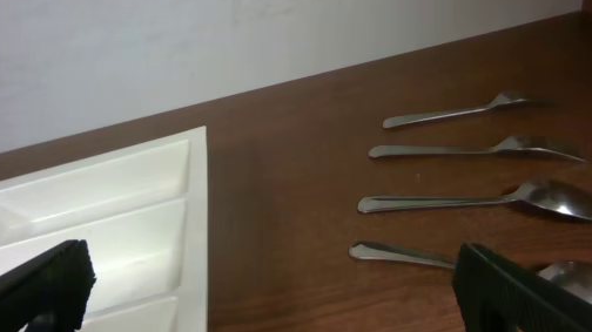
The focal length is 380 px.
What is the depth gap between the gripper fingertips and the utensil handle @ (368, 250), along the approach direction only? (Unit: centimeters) 15.7 cm
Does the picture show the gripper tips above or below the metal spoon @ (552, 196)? below
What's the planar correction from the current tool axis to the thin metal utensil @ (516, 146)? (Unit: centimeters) right 23.4 cm; down 10.0 cm
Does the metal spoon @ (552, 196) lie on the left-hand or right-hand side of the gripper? right
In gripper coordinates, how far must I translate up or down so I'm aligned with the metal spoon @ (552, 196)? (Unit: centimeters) down 10.3 cm
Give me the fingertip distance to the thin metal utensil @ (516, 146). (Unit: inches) 14.0 in
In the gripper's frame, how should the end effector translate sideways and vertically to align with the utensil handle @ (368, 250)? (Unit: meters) right 0.077 m; down 0.145 m
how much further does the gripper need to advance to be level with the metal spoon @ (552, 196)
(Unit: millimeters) 171 mm
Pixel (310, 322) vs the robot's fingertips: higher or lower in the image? lower
